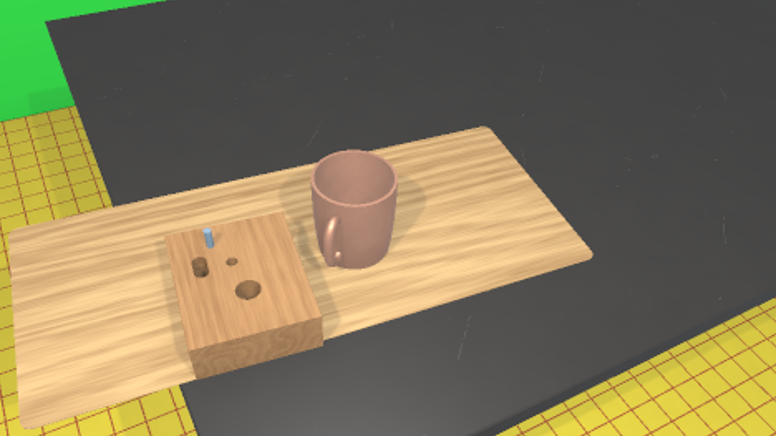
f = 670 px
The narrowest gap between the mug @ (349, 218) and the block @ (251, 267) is 2.4 centimeters.
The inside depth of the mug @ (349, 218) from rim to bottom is 9.2 centimeters.
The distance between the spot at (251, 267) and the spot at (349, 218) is 10.9 centimeters.
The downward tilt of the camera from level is 44°.
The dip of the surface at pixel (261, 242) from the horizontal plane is 0°.
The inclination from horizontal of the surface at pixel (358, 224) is 89°.
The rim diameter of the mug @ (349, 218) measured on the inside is 8.3 centimeters.
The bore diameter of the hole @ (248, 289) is 2.5 centimeters.
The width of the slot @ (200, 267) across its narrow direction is 1.4 centimeters.
